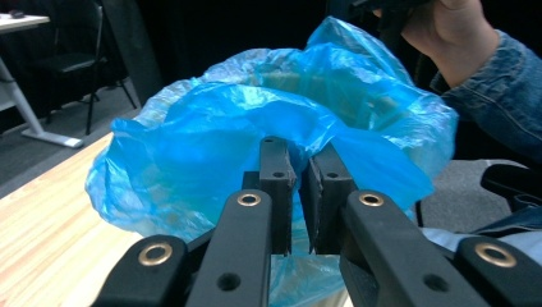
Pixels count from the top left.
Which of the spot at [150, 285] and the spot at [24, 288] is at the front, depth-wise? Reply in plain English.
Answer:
Of the spot at [150, 285] and the spot at [24, 288], the shallower in depth is the spot at [150, 285].
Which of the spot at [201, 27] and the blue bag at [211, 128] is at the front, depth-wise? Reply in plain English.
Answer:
Of the spot at [201, 27] and the blue bag at [211, 128], the shallower in depth is the blue bag at [211, 128].
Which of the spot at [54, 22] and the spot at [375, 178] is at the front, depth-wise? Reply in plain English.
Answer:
Of the spot at [54, 22] and the spot at [375, 178], the shallower in depth is the spot at [375, 178].
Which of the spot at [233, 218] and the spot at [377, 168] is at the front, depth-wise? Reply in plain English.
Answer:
Of the spot at [233, 218] and the spot at [377, 168], the shallower in depth is the spot at [233, 218].
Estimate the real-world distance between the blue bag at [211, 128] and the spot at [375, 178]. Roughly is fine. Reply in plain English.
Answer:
The direct distance between the blue bag at [211, 128] and the spot at [375, 178] works out to 7 centimeters.
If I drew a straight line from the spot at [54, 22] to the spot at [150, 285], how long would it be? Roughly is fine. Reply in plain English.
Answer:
The Euclidean distance from the spot at [54, 22] to the spot at [150, 285] measures 261 centimeters.
